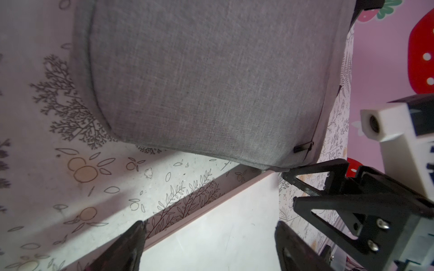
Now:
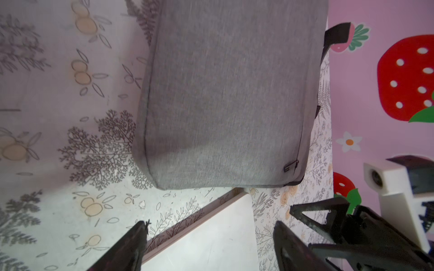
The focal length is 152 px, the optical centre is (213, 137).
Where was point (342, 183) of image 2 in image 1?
[354, 169]
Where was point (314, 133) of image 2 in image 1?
[334, 112]
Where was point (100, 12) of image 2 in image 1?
out of view
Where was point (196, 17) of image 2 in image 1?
out of view
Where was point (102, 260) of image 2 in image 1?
on the gripper
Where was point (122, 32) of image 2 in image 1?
out of view
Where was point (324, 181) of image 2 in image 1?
hidden
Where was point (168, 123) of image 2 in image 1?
[184, 58]
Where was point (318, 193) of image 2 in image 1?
hidden
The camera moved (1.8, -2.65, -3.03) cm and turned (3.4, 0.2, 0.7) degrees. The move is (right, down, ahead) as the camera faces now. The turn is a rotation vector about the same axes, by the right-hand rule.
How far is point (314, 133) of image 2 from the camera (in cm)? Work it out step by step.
Match in image 1: (334, 112)
Lens distortion: small
Corrected for the turn = (334, 112) rotated by (-3.4, -0.2, -0.7) degrees = (332, 120)
Parallax in x = 332 − 314 = 18 px
Pixels from centre = 332 − 213 = 119 px
Depth = (focal length × move right − pixels from centre × move ahead) ÷ parallax = (152 × 1.8 − 119 × (-3.03)) ÷ 18 = (273.6 − (-360.57)) ÷ 18 = 634.17 ÷ 18 = 35.2 cm
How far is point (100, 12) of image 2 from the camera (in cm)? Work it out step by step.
Match in image 1: out of view, so can't triangulate
Depth ≈ 11.5 cm
